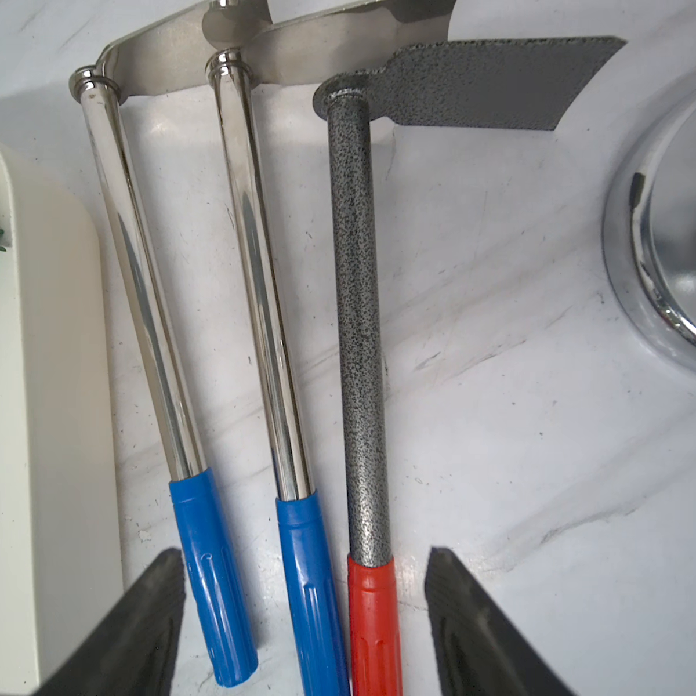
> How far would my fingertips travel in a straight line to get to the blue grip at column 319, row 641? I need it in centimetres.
approx 15.1 cm
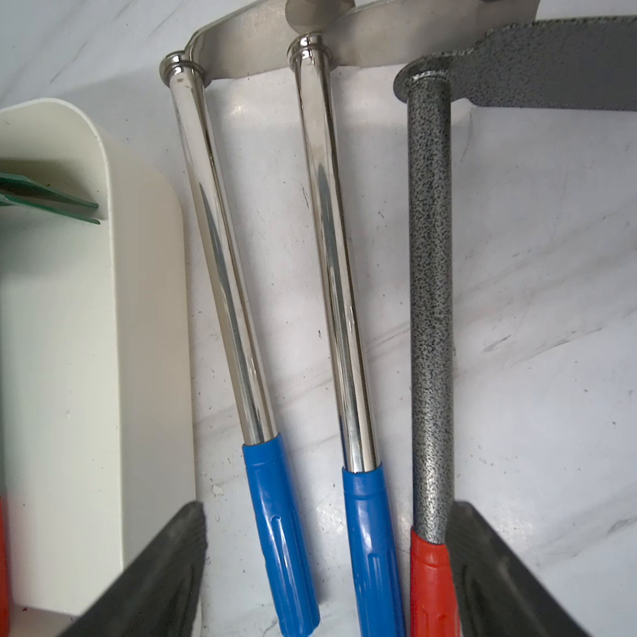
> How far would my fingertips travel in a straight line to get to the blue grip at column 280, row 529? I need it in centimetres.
approx 14.6 cm
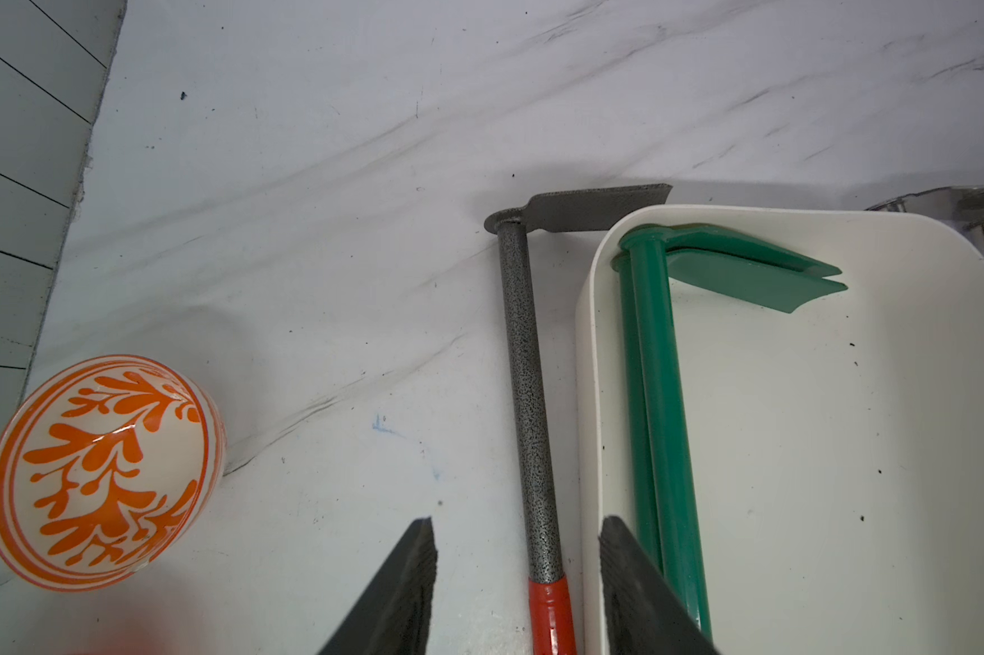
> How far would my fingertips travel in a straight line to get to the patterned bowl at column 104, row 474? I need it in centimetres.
approx 28.4 cm
